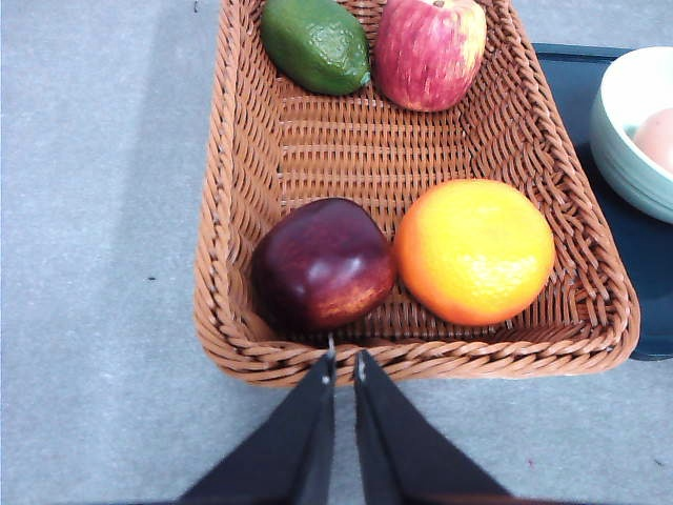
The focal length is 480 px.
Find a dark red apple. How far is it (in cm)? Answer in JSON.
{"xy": [321, 264], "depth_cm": 20.5}
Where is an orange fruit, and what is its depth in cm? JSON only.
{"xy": [473, 251], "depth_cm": 21.5}
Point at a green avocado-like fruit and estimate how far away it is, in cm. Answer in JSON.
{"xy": [313, 44], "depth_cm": 30.0}
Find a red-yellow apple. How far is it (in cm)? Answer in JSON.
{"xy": [430, 54], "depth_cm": 28.9}
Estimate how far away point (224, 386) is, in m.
0.241
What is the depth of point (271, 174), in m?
0.288
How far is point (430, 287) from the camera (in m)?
0.224
